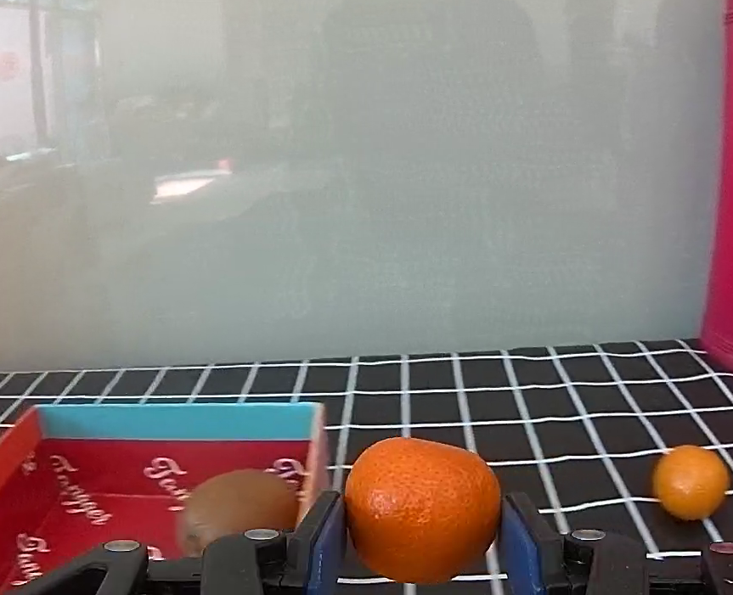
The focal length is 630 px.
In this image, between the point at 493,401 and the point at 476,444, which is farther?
the point at 493,401

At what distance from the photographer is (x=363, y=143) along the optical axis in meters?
0.484

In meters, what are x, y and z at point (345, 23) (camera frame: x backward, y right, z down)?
(-0.457, -0.020, -0.212)

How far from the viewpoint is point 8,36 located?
463mm

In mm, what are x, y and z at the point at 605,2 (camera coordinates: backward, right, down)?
(-439, 182, -238)

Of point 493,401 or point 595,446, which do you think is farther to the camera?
point 493,401

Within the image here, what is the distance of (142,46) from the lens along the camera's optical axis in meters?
0.466

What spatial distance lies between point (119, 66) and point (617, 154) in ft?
1.350

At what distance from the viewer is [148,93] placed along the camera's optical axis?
1.568ft

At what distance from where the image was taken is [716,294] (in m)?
0.446

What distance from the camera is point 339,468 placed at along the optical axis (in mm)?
347

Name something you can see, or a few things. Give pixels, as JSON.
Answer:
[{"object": "bright window", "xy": [1, 32]}]

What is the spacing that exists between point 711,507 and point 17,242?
57.0 cm

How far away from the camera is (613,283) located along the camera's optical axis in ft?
1.660

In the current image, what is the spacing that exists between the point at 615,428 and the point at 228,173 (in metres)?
0.345

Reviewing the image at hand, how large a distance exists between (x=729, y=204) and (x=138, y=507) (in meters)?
0.448

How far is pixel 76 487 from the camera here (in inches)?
12.74

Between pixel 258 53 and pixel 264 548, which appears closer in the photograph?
pixel 264 548
